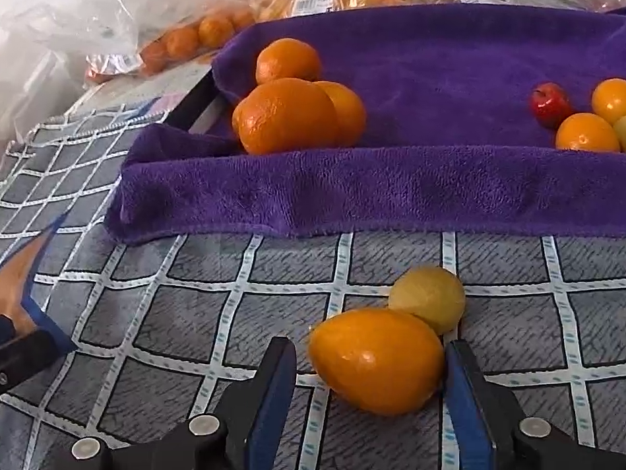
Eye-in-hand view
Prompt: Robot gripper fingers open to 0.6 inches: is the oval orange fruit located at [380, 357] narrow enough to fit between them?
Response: no

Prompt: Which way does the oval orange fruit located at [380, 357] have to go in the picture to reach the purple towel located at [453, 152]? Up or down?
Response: up

